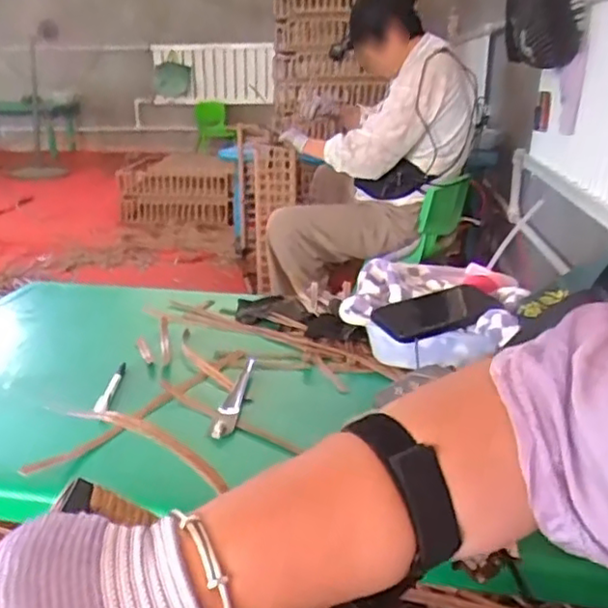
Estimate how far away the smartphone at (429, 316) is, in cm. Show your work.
Edges: (380, 328), (495, 297)
True size across the view ~ 14.4 cm
Size in pixels = sqrt((495 - 380)**2 + (328 - 297)**2) = 119 px
Focal length ~ 640 px
Distance from the camera = focal length * true size / size in pixels = 640 * 14.4 / 119 = 77.4 cm
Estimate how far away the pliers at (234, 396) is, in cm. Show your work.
Edges: (248, 358), (220, 439)
True size across the view ~ 10.2 cm
Size in pixels = sqrt((248 - 220)**2 + (439 - 358)**2) = 86 px
Distance from the camera = focal length * true size / size in pixels = 640 * 10.2 / 86 = 75.9 cm
